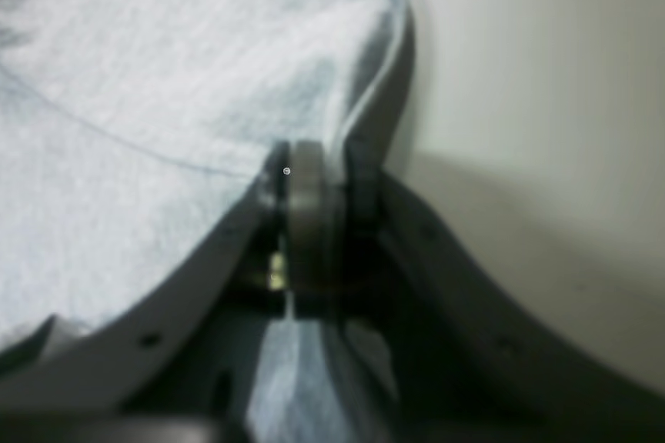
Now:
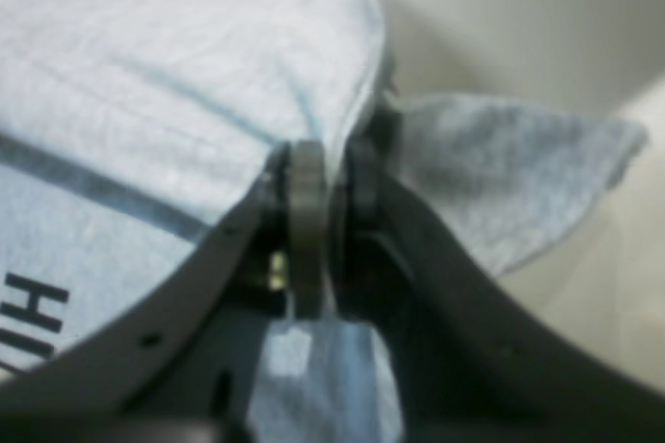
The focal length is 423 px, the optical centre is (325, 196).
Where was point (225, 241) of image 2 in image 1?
on the gripper
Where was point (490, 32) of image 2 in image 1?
hidden
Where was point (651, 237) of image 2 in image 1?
out of view
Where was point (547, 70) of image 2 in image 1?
hidden
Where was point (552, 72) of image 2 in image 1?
hidden
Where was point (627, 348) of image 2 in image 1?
out of view
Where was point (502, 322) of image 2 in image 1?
on the gripper
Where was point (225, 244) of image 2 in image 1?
on the gripper
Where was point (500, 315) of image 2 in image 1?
on the gripper
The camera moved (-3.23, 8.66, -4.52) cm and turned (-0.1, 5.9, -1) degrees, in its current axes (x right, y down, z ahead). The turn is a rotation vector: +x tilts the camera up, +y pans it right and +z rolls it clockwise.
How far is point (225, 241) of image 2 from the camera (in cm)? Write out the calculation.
Match in image 1: it moves with the camera, so can't triangulate
Estimated depth ≈ 8.3 cm
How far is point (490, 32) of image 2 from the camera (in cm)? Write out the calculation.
Match in image 1: hidden, so can't triangulate
Estimated depth ≈ 14.3 cm
